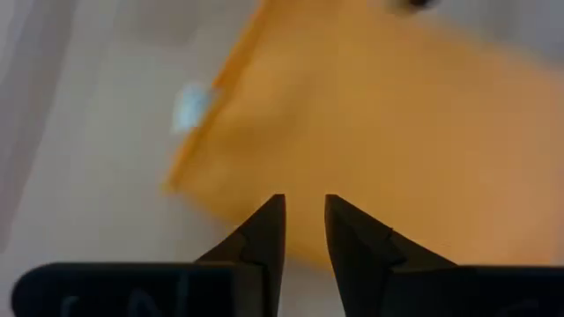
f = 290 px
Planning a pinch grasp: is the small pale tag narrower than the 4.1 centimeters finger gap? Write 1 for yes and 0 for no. 1
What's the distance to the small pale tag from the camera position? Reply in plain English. Maybe 15.0 centimeters.
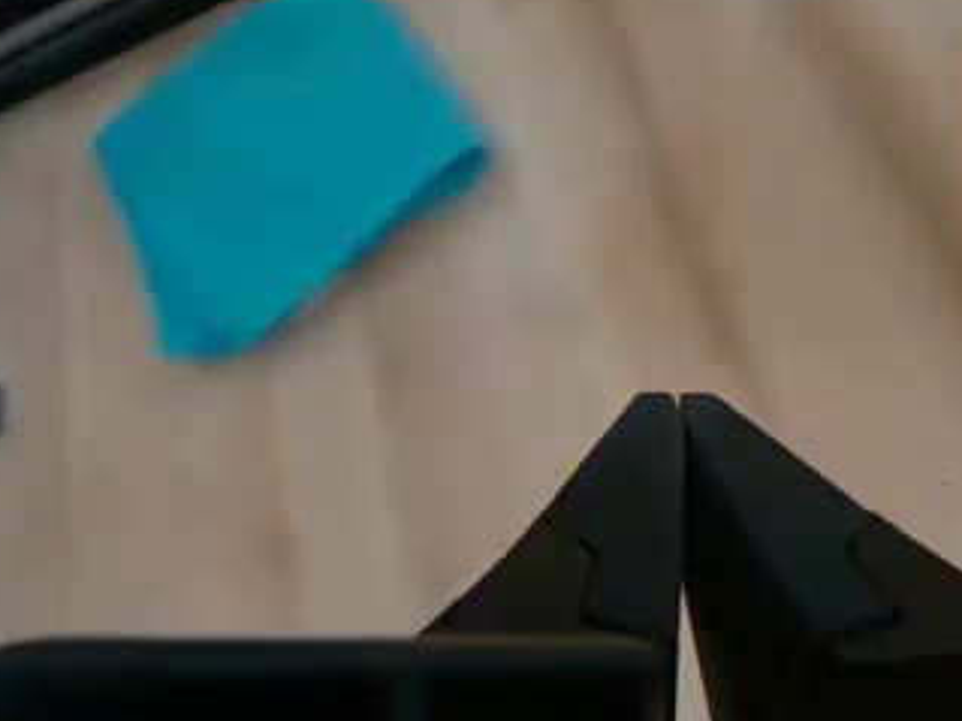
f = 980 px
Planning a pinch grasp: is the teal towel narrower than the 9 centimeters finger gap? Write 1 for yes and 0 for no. 0
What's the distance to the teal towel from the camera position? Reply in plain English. Maybe 41.3 centimeters.
